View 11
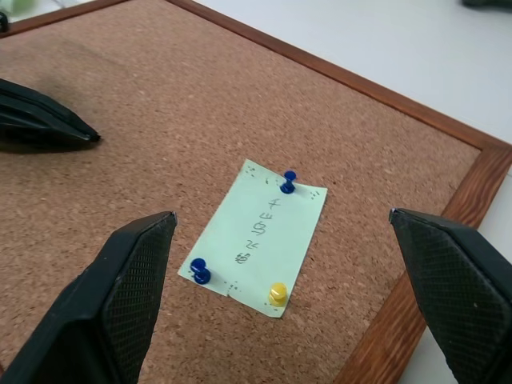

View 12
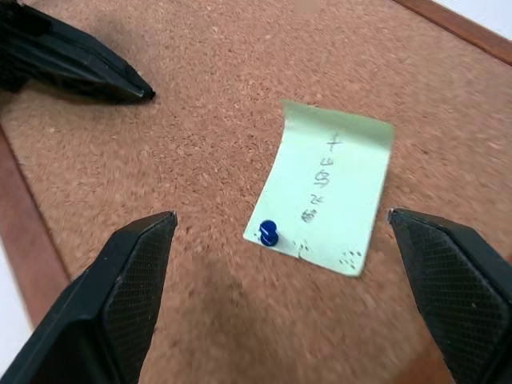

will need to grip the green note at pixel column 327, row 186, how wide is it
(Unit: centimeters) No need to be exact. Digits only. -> 5
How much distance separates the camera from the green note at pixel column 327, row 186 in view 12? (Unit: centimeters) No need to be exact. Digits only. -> 15
